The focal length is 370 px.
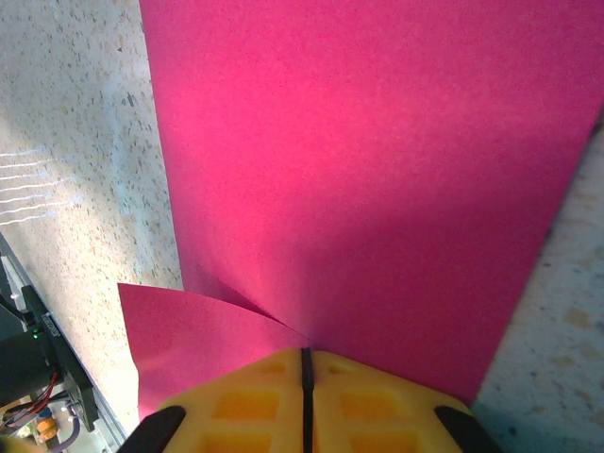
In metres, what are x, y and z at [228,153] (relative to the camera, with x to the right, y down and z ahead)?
(-0.019, -0.019, 0.092)

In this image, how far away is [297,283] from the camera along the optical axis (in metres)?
0.09

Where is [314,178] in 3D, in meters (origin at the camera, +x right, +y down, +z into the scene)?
(0.002, -0.010, 0.075)

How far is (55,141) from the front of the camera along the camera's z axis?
20.7 centimetres

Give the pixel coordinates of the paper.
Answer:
(359,142)

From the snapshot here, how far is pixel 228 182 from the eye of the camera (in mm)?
95

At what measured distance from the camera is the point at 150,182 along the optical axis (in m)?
0.13

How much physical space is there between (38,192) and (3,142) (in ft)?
0.33

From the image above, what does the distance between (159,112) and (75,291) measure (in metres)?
0.22

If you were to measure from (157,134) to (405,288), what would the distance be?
0.309 ft

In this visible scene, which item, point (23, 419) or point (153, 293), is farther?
point (23, 419)

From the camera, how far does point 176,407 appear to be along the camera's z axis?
0.06 metres

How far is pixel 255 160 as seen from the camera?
3.36 inches

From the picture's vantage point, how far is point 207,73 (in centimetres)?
9.1

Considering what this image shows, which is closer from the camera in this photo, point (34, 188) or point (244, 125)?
point (244, 125)

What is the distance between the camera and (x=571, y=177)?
0.05 m

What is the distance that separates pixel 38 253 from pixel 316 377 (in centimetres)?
37.8
